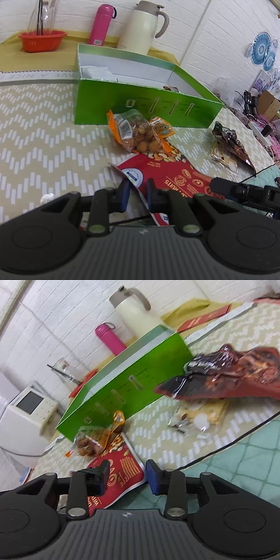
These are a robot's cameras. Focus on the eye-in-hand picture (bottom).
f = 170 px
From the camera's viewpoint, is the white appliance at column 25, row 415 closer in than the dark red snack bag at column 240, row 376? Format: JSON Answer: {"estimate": false}
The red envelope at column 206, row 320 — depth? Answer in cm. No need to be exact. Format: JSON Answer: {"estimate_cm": 39}
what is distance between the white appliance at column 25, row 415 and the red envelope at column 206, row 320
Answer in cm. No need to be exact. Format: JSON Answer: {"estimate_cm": 83}
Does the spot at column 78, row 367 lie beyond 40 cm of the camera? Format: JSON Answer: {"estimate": true}
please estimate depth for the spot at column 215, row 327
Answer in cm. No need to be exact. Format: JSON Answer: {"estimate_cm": 31}
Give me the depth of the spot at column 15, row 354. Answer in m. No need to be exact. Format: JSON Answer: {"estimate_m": 0.71}
